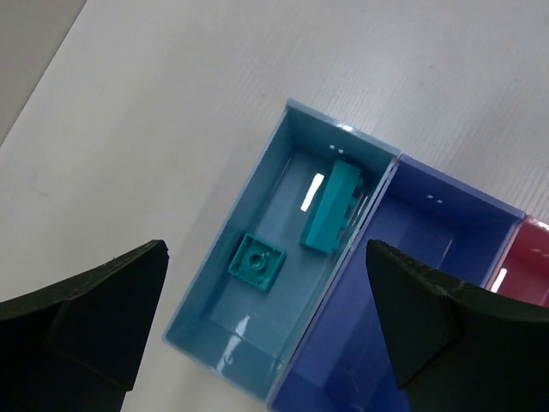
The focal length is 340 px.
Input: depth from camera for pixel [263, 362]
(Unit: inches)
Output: 9.4 in
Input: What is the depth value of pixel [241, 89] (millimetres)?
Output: 286 mm
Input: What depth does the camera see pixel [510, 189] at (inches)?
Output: 9.9 in
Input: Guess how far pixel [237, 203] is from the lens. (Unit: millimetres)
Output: 206 mm
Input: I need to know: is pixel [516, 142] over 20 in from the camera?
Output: nope
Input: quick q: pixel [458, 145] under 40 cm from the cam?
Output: yep
